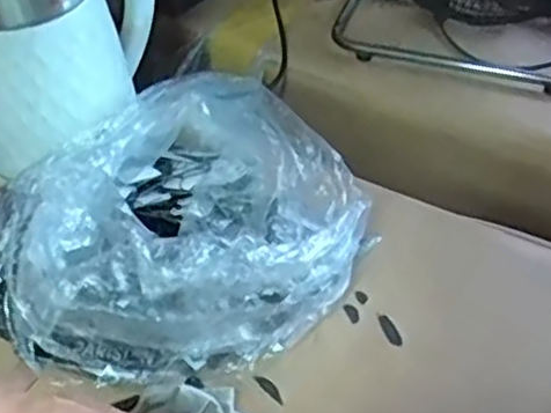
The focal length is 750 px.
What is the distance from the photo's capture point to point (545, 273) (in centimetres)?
61.4

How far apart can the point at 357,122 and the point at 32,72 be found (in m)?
0.380

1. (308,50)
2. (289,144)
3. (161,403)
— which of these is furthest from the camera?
(308,50)

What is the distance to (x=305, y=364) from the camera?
1.820 ft

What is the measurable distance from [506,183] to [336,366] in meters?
0.337

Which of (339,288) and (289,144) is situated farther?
(289,144)

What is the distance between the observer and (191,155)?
652 millimetres

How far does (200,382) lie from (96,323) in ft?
0.273

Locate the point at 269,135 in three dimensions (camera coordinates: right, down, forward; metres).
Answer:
(-0.005, -0.058, 0.608)

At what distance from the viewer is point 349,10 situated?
94.0 cm

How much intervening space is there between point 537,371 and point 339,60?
421 mm

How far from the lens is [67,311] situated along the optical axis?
524 mm

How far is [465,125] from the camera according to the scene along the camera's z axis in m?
0.775

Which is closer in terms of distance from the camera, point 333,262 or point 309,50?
point 333,262

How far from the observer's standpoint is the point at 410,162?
2.751 ft

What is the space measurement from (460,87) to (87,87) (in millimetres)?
411

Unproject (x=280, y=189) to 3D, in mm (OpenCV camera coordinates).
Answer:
(4, -14, 579)

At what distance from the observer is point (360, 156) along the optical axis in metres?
0.870

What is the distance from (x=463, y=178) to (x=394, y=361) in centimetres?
31.7

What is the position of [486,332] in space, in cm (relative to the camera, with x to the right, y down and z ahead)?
(16.0, 9.5, 58.8)

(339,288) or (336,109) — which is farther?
(336,109)

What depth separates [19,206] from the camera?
553 millimetres

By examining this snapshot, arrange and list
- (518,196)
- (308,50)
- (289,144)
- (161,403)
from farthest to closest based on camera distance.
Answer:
(308,50), (518,196), (289,144), (161,403)
